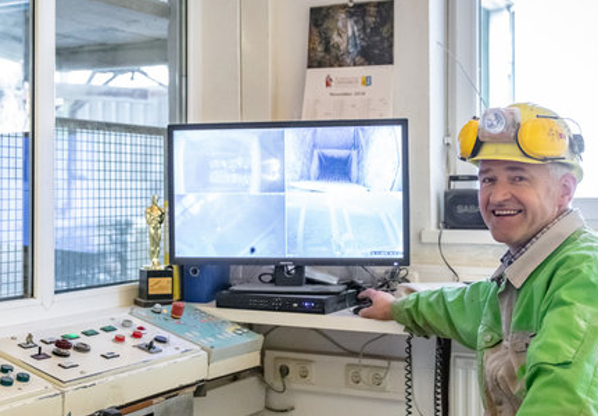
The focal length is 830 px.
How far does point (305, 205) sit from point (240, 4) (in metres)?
0.90

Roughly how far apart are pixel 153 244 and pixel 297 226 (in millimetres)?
452

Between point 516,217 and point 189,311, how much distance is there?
102cm

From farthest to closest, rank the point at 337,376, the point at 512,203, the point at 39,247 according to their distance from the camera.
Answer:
1. the point at 337,376
2. the point at 39,247
3. the point at 512,203

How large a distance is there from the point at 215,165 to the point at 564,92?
45.4 inches

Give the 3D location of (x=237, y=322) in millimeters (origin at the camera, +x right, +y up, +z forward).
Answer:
(-183, -342, 2466)

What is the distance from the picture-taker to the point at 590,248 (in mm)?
1621

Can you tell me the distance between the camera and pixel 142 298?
8.16 feet

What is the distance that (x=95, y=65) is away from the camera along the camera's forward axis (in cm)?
253

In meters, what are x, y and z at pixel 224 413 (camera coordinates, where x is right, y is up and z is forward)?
(-0.23, -0.64, 2.53)

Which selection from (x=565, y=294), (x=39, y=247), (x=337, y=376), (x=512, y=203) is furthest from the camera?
(x=337, y=376)

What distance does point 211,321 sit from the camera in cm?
238

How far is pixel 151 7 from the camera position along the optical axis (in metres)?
2.83

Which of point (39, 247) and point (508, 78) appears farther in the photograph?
point (508, 78)

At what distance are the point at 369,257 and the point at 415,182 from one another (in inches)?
16.0

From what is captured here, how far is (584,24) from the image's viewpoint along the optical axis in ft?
9.01

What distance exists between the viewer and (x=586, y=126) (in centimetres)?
274

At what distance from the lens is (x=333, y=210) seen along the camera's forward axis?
245 centimetres

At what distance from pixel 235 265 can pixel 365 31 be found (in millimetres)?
887

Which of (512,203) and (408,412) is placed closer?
(512,203)

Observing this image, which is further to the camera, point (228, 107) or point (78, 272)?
point (228, 107)

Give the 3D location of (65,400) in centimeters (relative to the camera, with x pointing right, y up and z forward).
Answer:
(-48, -40, 167)

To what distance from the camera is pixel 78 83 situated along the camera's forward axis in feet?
8.03
